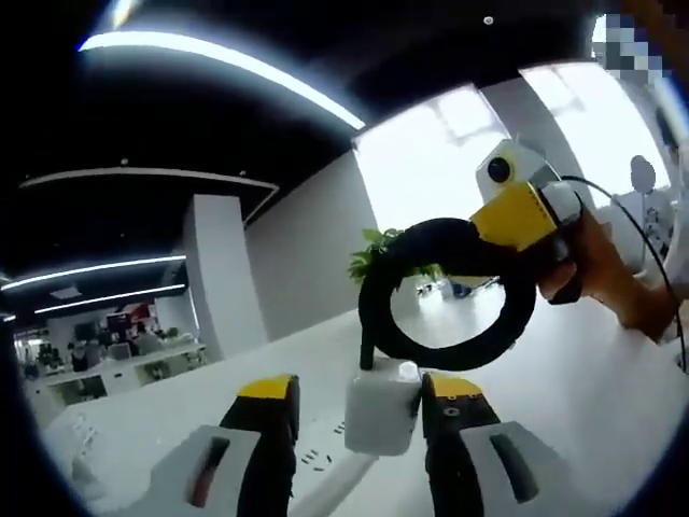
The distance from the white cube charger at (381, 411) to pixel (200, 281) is 293.3 centimeters.
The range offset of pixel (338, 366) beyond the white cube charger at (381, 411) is 35.0 centimeters.
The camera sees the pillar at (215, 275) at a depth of 246.0 centimeters.
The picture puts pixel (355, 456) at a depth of 14.5 centimeters.
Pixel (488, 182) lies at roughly 16.3 centimeters from the camera.
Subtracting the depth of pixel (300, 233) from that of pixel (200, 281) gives -77.4 centimeters.
